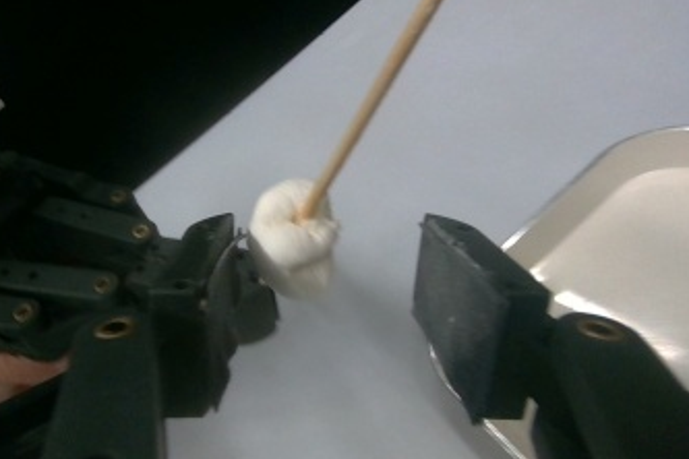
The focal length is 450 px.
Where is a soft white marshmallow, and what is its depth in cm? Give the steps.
Location: (288, 242)
Edge pixels: (293, 180), (293, 296)
Size in pixels = 296 - 180 = 116 px
Actual size ≈ 2.8 cm
Distance from the camera = focal length * actual size / size in pixels = 450 * 2.8 / 116 = 10.9 cm
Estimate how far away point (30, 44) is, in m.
0.696
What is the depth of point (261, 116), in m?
0.419
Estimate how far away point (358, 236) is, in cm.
26.6
